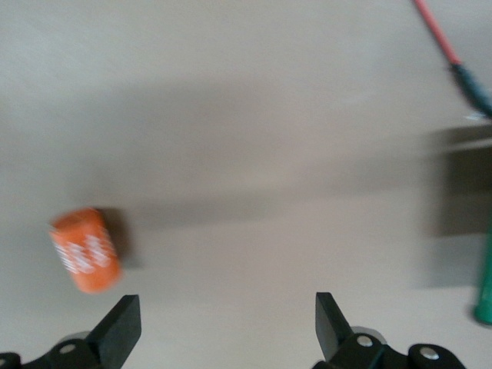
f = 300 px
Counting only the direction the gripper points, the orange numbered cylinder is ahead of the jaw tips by thirteen centimetres.
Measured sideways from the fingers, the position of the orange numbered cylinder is sixteen centimetres left.
